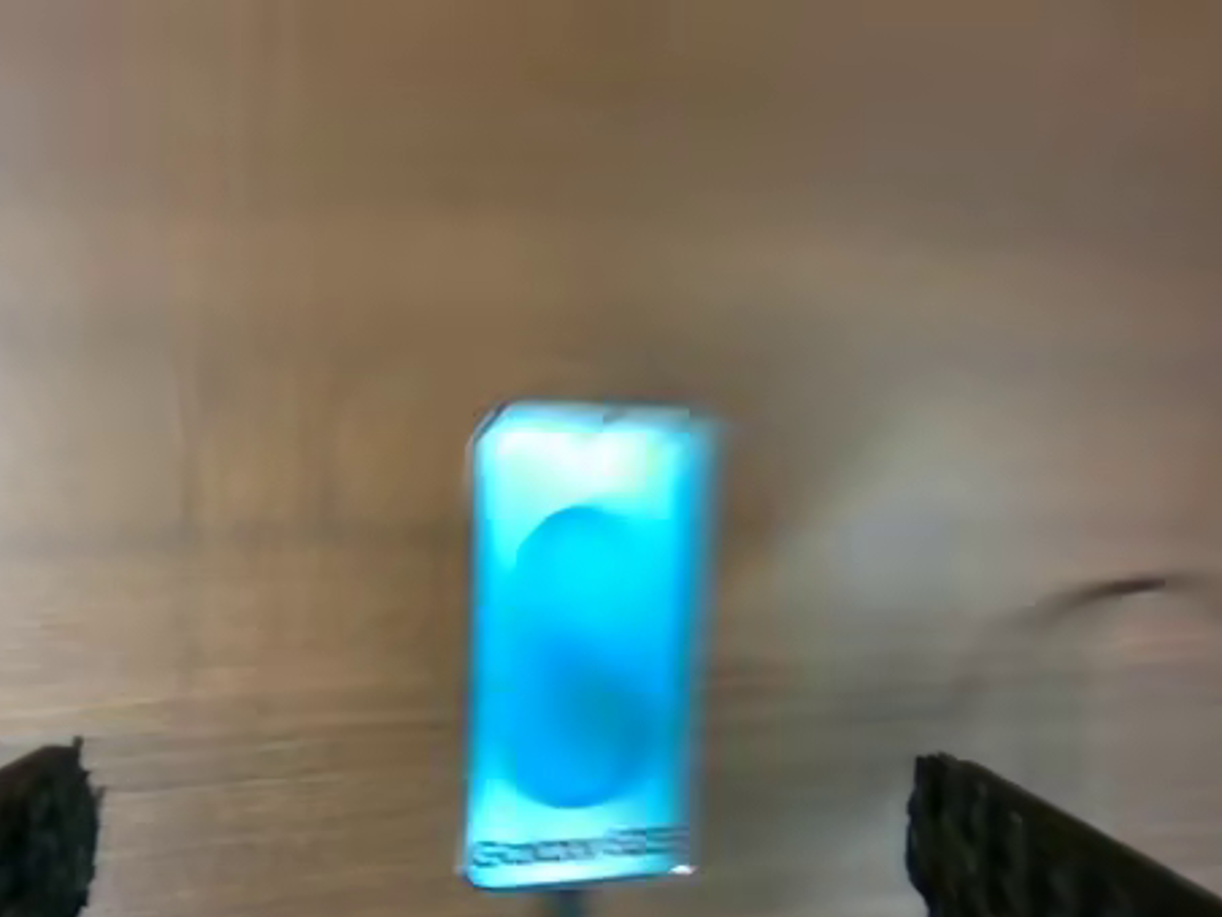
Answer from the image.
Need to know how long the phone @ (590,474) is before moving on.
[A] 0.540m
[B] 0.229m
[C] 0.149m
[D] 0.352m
[C] 0.149m
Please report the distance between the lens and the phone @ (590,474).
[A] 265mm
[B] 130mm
[A] 265mm
